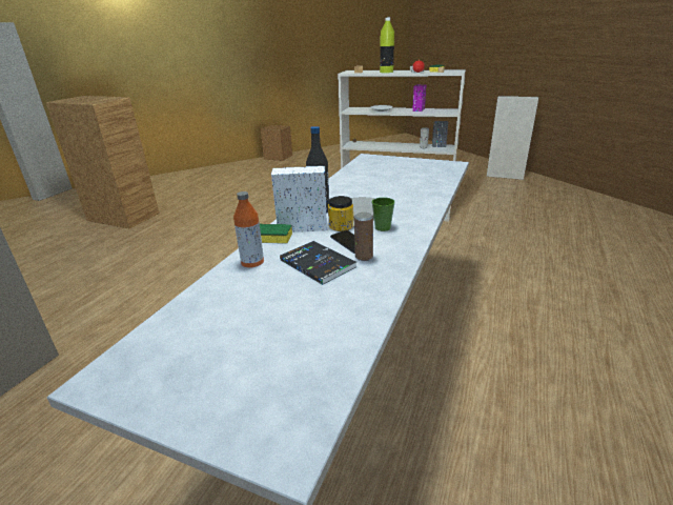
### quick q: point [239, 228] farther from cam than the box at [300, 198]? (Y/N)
N.

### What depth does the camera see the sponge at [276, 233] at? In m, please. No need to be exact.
1.3

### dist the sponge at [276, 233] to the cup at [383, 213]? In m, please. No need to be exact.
0.3

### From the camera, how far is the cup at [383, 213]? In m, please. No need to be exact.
1.3

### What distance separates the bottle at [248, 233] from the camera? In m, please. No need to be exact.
1.1

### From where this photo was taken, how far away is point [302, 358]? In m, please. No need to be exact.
0.9

